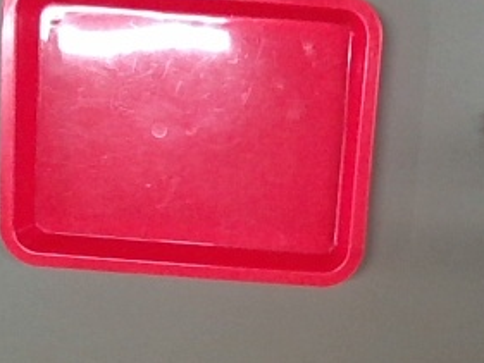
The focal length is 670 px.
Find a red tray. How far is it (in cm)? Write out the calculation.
Location: (190, 121)
Edges: (3, 115), (372, 142)
Span in the image = sqrt((372 - 3)^2 + (142 - 115)^2) = 370 px
True span ≈ 33.1 cm
Distance = focal length * true span / span in the image = 670 * 33.1 / 370 = 59.9 cm
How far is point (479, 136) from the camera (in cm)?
63.0
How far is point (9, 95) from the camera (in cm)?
59.1
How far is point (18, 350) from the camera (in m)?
0.653
